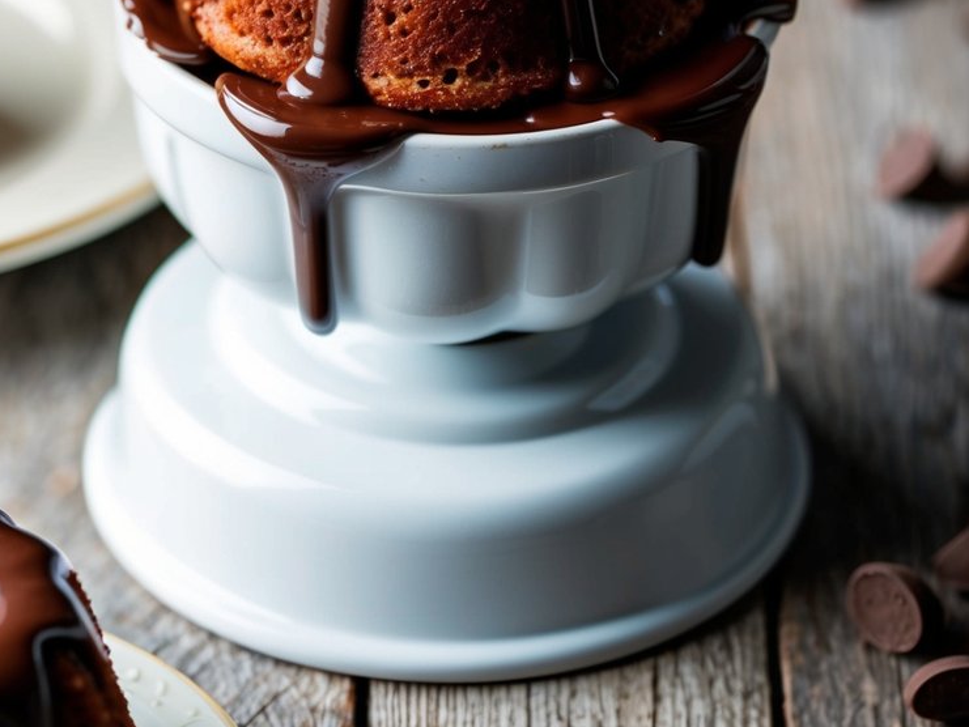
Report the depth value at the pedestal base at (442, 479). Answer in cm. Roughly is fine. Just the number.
49
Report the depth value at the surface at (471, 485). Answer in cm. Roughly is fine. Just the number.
49
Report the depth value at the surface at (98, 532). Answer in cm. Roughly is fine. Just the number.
52
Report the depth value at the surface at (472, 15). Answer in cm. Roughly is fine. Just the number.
46
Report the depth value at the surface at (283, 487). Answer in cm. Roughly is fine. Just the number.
49
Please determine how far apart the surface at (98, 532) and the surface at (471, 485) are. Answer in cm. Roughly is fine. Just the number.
7
